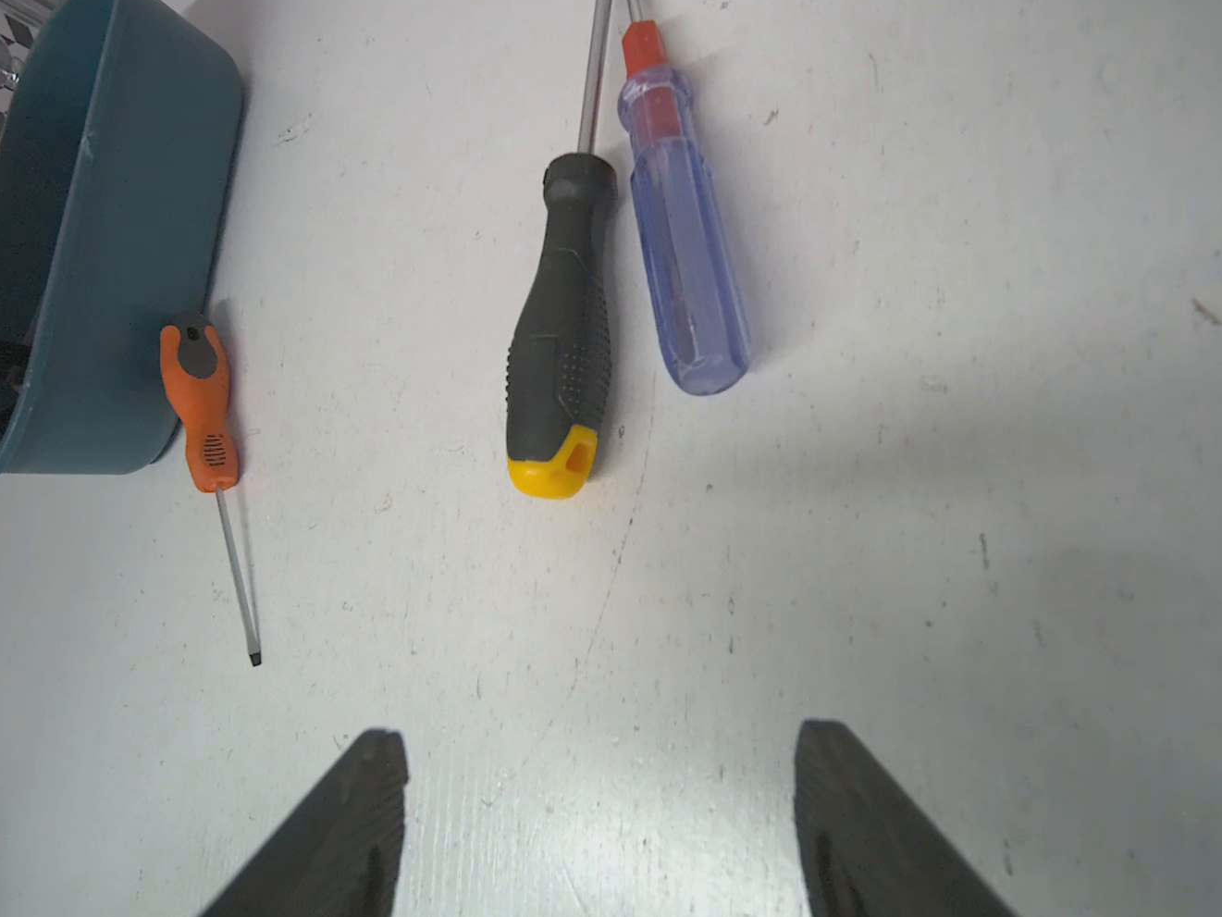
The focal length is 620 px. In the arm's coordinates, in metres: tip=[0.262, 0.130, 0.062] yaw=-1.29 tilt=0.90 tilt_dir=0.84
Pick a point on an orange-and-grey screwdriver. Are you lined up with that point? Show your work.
Orange-and-grey screwdriver: pixel (196, 369)
Going straight down, the gripper lands at: (712, 695)
Error right in the image ≈ -0.223 m
Error up in the image ≈ 0.102 m
Image right, in the arm's axes = (cos(yaw), sin(yaw)) = (cos(-1.29), sin(-1.29)) = (0.277, -0.961)
Image up, in the arm's axes = (-sin(yaw), cos(yaw)) = (0.961, 0.277)
Move = error right × image right + error up × image up = -0.223 × (0.277, -0.961) + 0.102 × (0.961, 0.277) = (0.036, 0.243) m
New position = tip + move = (0.262, 0.130) + (0.036, 0.243) = (0.298, 0.373) m
Distance to move = √(0.036² + 0.243²) = 0.246 m
Lined up (within 0.02 m)? 0.246 ≥ 0.02, so no
